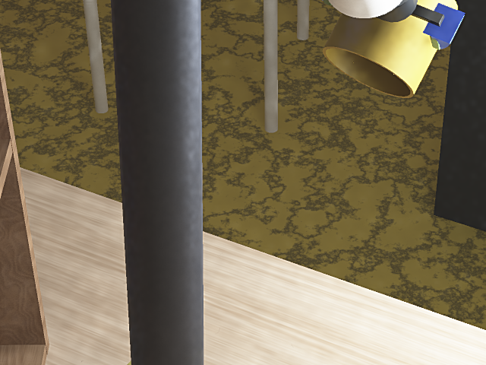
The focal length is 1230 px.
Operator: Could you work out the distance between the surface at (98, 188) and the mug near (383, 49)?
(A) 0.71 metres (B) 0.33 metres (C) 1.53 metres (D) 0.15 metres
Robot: (C) 1.53 metres
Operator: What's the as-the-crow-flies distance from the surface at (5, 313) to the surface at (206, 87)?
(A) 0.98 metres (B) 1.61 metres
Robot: (B) 1.61 metres
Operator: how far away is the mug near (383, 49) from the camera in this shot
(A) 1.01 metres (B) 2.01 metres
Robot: (A) 1.01 metres
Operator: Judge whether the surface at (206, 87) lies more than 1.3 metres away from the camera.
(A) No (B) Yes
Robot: (B) Yes
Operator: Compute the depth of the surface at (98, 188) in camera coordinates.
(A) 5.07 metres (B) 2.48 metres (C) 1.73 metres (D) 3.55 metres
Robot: (B) 2.48 metres
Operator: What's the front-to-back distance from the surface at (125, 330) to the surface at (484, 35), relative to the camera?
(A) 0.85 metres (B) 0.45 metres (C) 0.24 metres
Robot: (A) 0.85 metres
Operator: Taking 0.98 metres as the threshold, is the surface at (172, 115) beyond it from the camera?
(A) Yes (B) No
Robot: (B) No
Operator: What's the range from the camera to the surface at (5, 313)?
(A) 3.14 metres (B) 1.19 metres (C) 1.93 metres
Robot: (B) 1.19 metres
